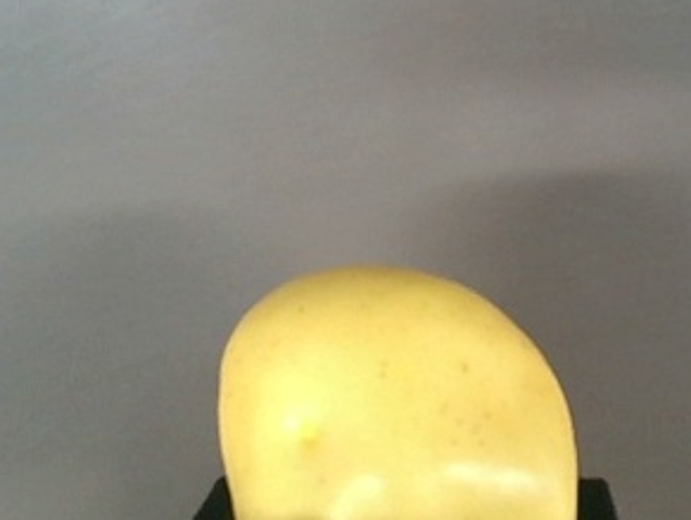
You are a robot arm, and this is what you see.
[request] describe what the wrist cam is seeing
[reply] A smooth, rounded object fills the bottom middle of the view, with dark gripper parts just showing on either side of it. Behind it is a plain grey surface with soft shadows and nothing else on it.
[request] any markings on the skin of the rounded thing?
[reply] small faint brownish specks
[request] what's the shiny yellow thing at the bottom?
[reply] looks like a potato or a yellow fruit
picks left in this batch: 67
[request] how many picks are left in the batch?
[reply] 67 picks
[request] Let me know the depth of the spot at <385, 210>. Answer in inches. Return JSON.
[reply] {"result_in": 9.3}
[request] Which of the spot at <203, 231> and the smooth yellow potato @ <390, 506> is the camera farther from? Return JSON.
[reply] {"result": "spot at <203, 231>"}
